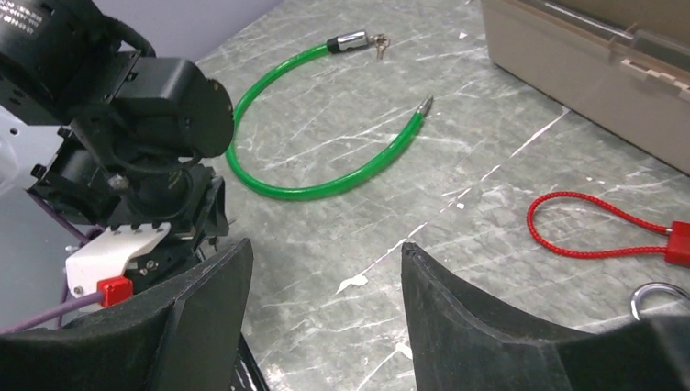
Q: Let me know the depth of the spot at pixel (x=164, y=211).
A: 32.6 cm
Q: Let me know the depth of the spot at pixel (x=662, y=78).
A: 29.4 cm
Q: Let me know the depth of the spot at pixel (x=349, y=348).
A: 36.4 cm
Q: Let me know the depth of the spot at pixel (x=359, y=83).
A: 54.1 cm
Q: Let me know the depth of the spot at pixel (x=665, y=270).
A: 32.4 cm
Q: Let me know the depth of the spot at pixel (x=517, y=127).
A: 43.5 cm
